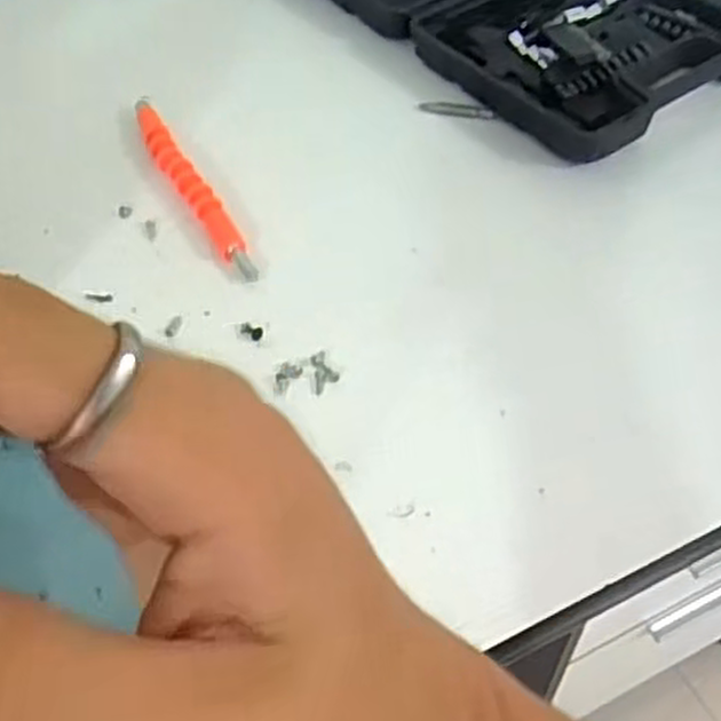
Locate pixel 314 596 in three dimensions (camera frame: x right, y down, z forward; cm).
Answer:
(-0.8, 3.9, 14.9)

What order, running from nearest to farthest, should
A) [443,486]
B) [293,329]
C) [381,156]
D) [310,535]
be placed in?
1. [310,535]
2. [443,486]
3. [293,329]
4. [381,156]

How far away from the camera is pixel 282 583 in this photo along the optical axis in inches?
5.65

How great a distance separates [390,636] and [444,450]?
244 mm

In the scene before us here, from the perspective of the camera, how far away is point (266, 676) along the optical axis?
5.63 inches

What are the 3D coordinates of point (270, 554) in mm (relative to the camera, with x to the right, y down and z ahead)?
(-14, 31, 142)

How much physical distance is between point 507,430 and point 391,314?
0.294 feet

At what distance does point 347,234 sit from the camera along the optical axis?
1.629ft

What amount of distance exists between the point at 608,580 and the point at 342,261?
21.8 centimetres

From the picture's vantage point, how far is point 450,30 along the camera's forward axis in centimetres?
58.8

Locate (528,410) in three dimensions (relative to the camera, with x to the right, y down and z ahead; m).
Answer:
(0.080, 0.024, 0.420)

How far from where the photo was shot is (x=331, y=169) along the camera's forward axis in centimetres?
53.0

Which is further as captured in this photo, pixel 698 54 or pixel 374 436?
pixel 698 54

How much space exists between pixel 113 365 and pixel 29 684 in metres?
0.045

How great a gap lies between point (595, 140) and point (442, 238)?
0.111 m

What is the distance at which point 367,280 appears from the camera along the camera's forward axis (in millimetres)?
476

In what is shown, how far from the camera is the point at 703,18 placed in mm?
593

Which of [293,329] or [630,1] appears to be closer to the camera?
[293,329]

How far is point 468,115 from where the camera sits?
1.832 ft

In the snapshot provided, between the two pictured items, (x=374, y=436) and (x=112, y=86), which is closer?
(x=374, y=436)

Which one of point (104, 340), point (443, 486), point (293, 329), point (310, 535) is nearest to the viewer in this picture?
point (104, 340)

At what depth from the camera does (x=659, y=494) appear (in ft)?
1.283

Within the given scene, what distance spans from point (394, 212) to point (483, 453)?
0.167 m
